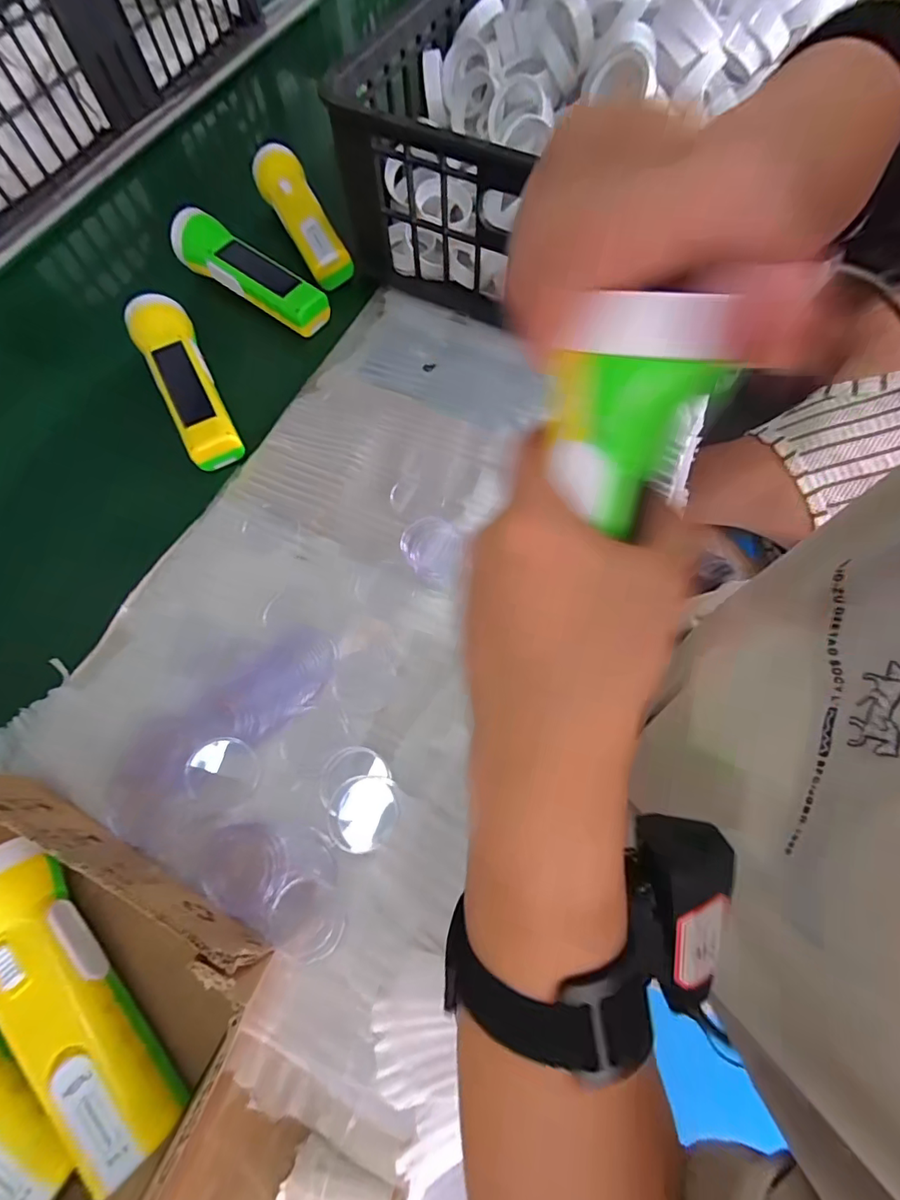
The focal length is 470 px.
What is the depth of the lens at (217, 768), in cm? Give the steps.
Edges: (184, 772), (259, 772)
Actual size ≈ 4.8 cm
Size in the image = 259 - 184 = 75 px
Distance = focal length * actual size / size in the image = 470 * 4.8 / 75 = 30.1 cm
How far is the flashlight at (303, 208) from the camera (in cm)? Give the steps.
Edges: (262, 145), (341, 285)
Actual size ≈ 16.4 cm
Size in the image = sqrt((341 - 262)^2 + (285 - 145)^2) = 161 px
Distance = focal length * actual size / size in the image = 470 * 16.4 / 161 = 47.9 cm
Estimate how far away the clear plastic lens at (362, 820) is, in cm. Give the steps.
Edges: (363, 775), (363, 856)
Actual size ≈ 5.0 cm
Size in the image = 856 - 775 = 81 px
Distance = focal length * actual size / size in the image = 470 * 5.0 / 81 = 29.0 cm
